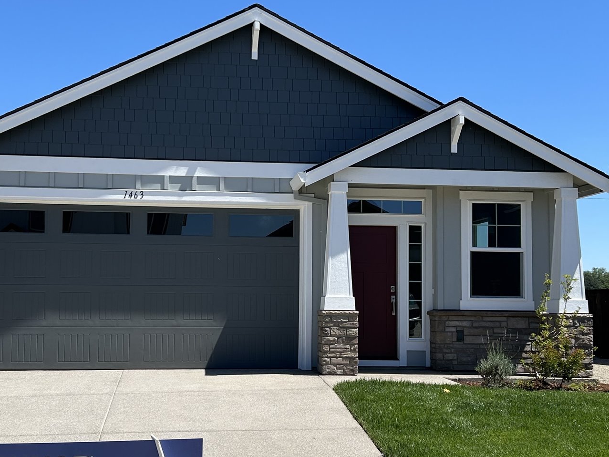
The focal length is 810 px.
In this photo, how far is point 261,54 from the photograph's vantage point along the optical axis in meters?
13.1

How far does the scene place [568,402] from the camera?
9758mm

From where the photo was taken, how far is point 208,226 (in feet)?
41.3

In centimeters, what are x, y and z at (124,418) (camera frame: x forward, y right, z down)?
(886, -198, 209)

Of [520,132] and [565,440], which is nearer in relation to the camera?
[565,440]

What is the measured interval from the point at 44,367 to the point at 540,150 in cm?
809

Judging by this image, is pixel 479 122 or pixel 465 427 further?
pixel 479 122

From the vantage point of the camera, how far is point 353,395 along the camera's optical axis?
9854 millimetres

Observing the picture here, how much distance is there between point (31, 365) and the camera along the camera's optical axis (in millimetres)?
12090

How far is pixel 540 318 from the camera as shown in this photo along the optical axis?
12203 millimetres

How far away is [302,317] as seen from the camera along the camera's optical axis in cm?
1253

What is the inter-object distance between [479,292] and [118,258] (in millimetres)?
5661

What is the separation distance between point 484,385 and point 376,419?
2.84 meters

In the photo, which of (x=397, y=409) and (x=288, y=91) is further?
(x=288, y=91)

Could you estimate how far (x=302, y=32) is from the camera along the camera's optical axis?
1299 centimetres

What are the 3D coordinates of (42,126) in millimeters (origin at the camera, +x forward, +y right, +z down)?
(12390, -3988, -1546)

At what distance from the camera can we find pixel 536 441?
26.0ft

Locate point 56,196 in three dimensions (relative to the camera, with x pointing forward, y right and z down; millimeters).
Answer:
(12257, -3735, -484)

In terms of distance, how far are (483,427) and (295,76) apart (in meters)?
6.89

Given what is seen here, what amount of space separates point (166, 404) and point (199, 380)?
1.61 m

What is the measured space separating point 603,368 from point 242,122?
26.4 feet
